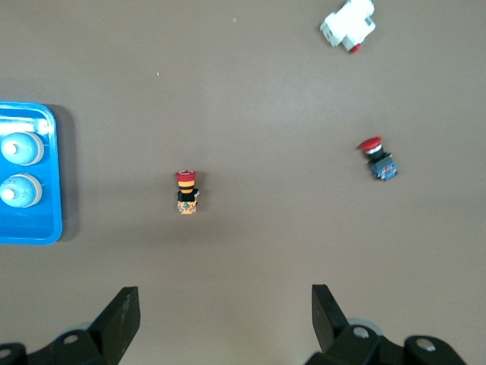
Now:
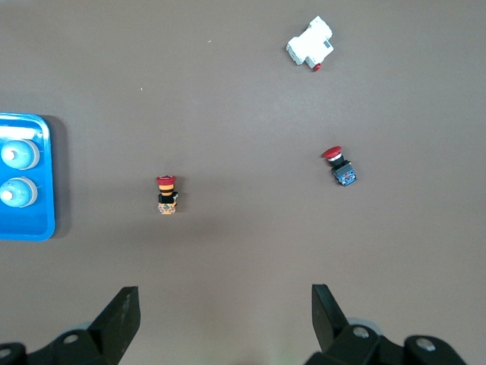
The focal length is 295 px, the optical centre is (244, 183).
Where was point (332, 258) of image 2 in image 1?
[367, 261]
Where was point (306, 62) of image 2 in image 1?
[342, 44]
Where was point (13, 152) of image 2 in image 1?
[14, 146]
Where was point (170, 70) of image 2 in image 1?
[190, 52]
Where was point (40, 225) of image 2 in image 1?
[46, 227]
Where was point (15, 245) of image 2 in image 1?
[18, 249]
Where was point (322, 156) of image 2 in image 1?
[358, 148]
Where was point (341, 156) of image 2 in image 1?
[381, 148]
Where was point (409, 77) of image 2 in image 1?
[457, 59]
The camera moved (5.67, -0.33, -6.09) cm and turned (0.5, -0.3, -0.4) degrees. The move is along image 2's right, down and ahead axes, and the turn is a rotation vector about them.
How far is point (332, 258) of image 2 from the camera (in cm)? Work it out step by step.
In image 1: (367, 261)
Lens distortion: small
Without the rotation = (367, 261) rotated by (-0.5, 0.3, 0.4) degrees = (369, 265)
Disparity in x = 369 - 332 = 37 px
Pixels from centre = 369 - 244 = 125 px
Depth = (focal length * move right - pixels from centre * move ahead) / disparity = (295 * 5.67 - 125 * (-6.09)) / 37 = (1672.65 - (-761.25)) / 37 = 2433.9 / 37 = 65.8 cm
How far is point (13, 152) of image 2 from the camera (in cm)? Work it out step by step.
In image 1: (14, 146)
Lens distortion: small
Without the rotation = (14, 146) rotated by (-0.5, 0.3, 0.4) degrees = (17, 147)
Disparity in y = 147 - 152 = -5 px, too small to triangulate
Depth: about 57.3 cm
